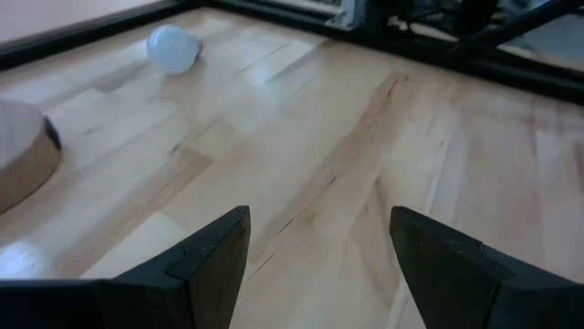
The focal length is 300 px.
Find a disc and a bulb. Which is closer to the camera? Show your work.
Disc: pixel (22, 150), depth ≈ 23.1 cm
Bulb: pixel (173, 47), depth ≈ 38.7 cm
Depths: 23.1 < 38.7
Closer: disc
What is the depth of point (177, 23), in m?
0.541
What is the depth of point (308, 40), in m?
0.516
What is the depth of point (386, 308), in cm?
19.0
